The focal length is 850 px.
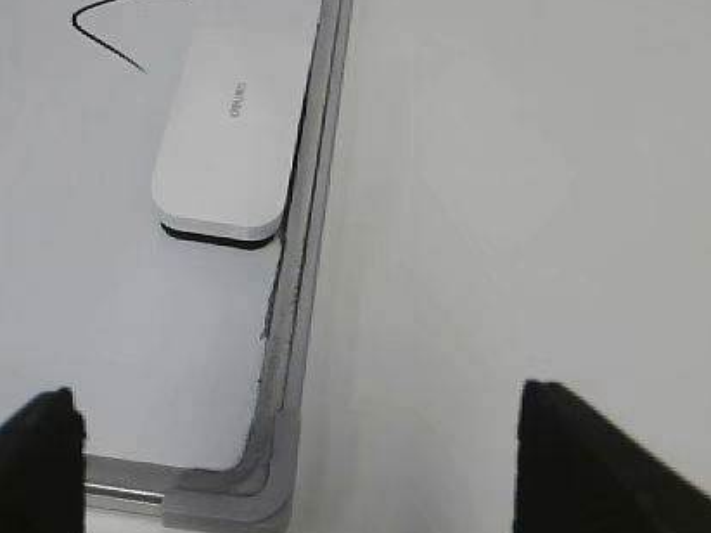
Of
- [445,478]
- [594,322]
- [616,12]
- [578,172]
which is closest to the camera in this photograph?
[445,478]

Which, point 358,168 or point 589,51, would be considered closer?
point 358,168

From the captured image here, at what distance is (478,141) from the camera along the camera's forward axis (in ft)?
1.472

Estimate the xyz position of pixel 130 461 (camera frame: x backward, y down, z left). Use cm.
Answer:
(-31.9, 7.4, 8.5)

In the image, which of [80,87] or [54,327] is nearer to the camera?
[54,327]

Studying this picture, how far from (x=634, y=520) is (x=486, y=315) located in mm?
302

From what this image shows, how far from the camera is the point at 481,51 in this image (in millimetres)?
490

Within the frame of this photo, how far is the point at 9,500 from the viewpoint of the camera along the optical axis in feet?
0.294

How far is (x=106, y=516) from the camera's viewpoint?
314mm

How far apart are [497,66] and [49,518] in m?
0.424

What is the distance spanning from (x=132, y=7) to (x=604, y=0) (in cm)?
28.3

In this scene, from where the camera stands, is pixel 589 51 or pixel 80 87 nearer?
pixel 80 87

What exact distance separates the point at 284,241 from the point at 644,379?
0.553 feet

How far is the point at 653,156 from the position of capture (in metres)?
0.457

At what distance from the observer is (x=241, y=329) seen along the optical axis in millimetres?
360

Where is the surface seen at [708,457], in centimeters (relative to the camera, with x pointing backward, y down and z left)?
(-36.0, 7.8, -14.4)

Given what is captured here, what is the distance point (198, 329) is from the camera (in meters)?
0.357

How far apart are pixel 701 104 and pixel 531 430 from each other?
1.383 feet

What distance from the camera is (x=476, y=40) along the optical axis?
495 mm

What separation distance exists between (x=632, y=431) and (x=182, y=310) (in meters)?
0.196

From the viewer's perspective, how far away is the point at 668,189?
444 mm

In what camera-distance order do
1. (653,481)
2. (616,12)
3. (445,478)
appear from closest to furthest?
(653,481)
(445,478)
(616,12)

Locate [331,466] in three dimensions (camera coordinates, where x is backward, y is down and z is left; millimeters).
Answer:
(-337, 79, 10)
